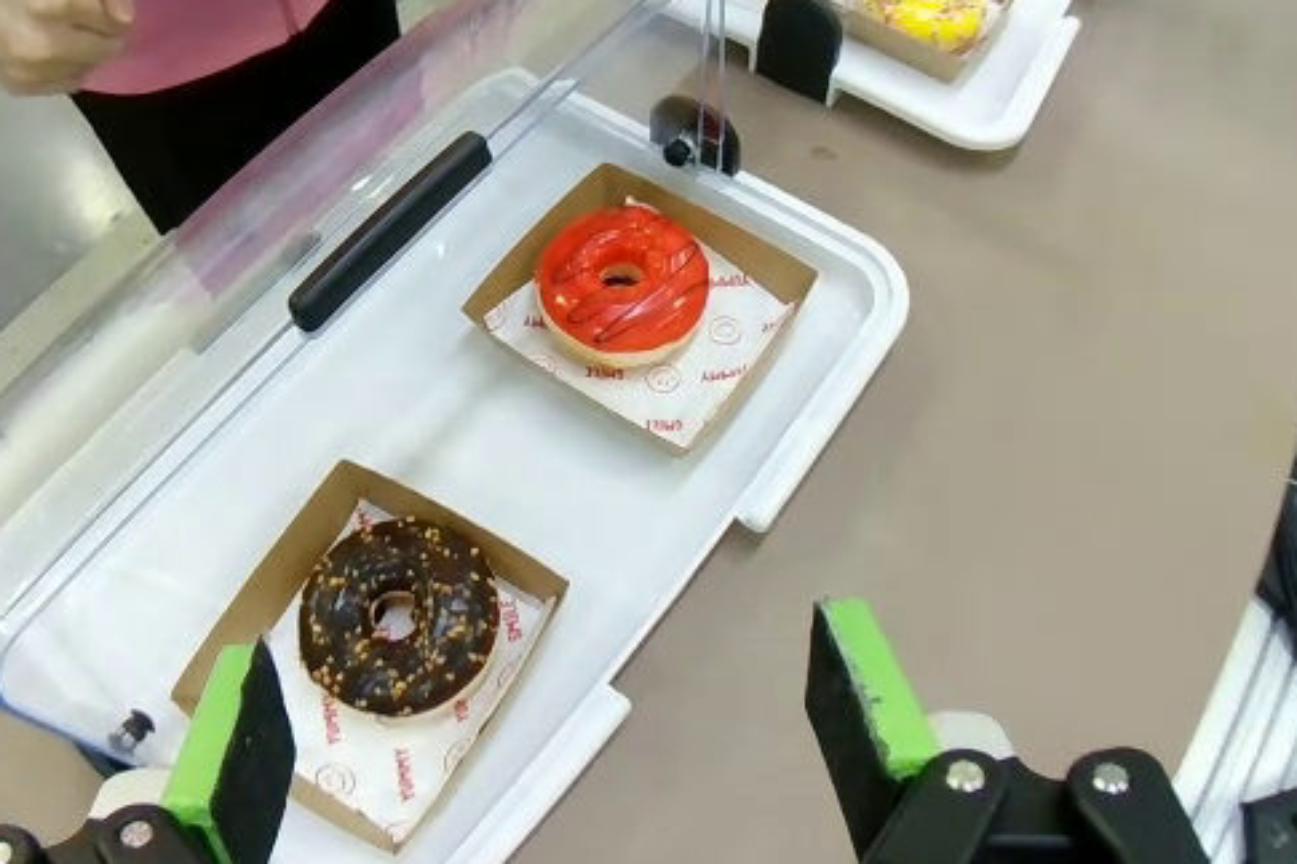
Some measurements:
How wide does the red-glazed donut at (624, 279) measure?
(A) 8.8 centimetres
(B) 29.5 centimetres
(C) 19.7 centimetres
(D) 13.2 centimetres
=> A
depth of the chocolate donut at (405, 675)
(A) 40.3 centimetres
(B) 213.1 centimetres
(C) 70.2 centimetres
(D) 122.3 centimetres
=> A
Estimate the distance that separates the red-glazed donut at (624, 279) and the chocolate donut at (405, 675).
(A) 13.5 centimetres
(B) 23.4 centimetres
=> B
